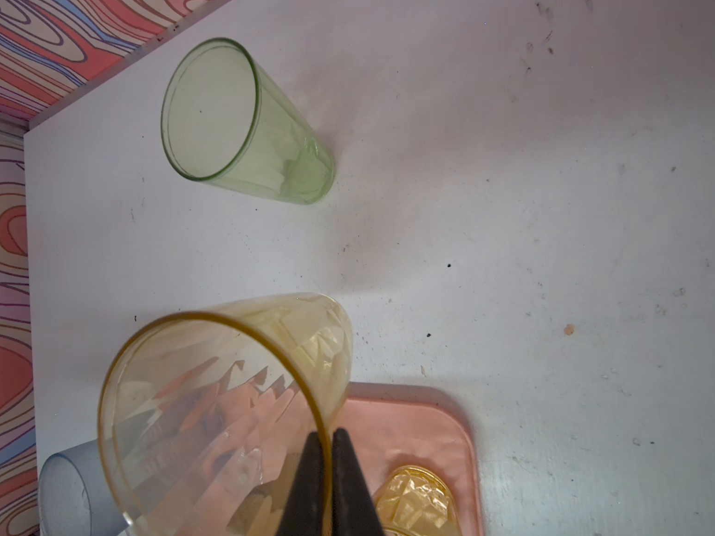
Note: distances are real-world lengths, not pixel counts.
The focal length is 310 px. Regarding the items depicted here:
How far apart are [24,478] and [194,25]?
2.597 ft

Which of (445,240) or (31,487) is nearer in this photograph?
(445,240)

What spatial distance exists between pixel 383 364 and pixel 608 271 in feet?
0.585

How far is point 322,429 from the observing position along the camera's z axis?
89 millimetres

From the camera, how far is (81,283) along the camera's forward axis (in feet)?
1.478

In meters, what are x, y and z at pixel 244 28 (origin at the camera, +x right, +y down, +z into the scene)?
(-0.133, -0.261, 0.351)

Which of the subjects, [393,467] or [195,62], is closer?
[195,62]

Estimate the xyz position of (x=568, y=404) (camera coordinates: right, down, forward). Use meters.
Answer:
(0.151, 0.093, 0.245)

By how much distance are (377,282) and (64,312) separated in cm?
53.2

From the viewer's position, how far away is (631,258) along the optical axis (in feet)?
0.773

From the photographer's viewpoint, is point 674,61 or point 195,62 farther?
point 674,61

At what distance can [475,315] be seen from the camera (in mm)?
265

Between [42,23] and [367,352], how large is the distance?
0.590 m

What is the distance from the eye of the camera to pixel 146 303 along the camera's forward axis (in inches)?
15.64

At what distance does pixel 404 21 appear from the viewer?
29.0cm

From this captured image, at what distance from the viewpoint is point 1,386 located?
0.497m

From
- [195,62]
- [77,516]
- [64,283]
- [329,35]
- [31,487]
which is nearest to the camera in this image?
[195,62]

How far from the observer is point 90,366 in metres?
0.439

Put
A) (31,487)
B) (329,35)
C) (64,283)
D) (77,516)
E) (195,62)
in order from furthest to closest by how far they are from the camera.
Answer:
1. (31,487)
2. (64,283)
3. (329,35)
4. (77,516)
5. (195,62)

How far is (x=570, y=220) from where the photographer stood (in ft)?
0.810

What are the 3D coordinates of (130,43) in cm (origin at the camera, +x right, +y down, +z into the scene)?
(-33.8, -31.3, 43.0)

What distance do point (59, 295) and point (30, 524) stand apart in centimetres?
42.6

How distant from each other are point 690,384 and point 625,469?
66mm
